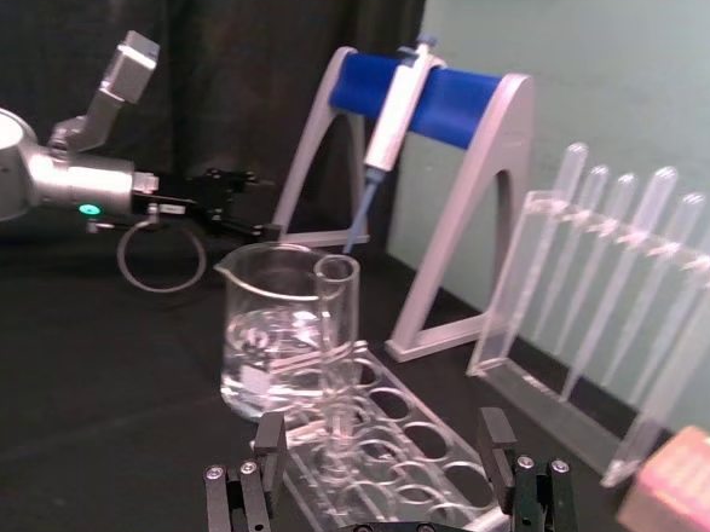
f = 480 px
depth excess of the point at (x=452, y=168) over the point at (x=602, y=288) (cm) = 21
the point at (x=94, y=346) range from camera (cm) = 42
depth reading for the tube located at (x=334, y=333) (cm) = 31
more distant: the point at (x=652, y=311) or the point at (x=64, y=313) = point at (x=652, y=311)
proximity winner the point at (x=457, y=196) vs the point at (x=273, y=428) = point at (x=273, y=428)
